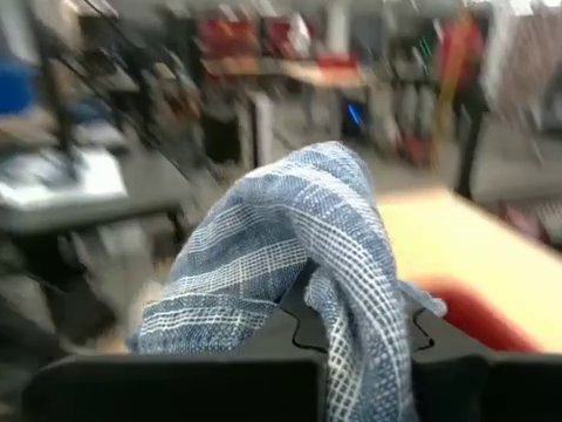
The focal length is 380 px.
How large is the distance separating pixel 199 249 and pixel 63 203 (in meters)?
0.99

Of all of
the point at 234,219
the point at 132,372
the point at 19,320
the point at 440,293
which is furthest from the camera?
the point at 440,293

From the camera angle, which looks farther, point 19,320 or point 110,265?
point 110,265

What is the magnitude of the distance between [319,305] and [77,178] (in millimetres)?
1125

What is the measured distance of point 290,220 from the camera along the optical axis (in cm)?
9.6

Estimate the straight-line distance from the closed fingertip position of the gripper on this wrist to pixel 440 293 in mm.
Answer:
498

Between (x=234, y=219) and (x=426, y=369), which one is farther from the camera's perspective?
(x=234, y=219)

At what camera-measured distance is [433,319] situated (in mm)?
68

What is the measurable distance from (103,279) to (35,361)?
0.73 m

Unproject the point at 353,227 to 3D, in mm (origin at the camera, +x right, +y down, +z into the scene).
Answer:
(16, 4, 85)

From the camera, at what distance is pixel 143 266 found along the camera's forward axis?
3.406 feet

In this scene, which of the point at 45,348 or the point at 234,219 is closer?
the point at 234,219

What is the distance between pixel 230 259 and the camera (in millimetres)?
112

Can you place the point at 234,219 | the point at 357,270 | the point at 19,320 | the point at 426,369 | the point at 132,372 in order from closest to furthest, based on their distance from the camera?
the point at 132,372, the point at 426,369, the point at 357,270, the point at 234,219, the point at 19,320

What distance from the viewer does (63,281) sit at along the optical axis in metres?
0.93

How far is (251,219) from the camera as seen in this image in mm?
109

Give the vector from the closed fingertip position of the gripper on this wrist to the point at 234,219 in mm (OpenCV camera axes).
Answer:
(-30, -16, 4)

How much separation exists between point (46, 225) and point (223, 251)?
0.91m

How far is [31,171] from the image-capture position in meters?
1.06

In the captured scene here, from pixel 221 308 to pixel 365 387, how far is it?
4.9 cm

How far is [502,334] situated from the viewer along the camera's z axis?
0.47 metres

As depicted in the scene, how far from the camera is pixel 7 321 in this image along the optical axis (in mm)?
291

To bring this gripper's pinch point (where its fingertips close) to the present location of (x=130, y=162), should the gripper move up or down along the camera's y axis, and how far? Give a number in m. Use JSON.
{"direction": "up", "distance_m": 0.173}

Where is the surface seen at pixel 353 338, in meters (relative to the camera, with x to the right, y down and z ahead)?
(0.014, 0.025, 0.073)

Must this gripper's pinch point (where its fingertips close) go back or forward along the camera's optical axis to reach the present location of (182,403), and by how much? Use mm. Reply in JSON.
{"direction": "back", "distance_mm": 72}

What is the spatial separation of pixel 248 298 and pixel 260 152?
9.982ft

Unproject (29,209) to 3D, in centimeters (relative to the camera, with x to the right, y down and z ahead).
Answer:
(-59.8, -0.4, 93.3)
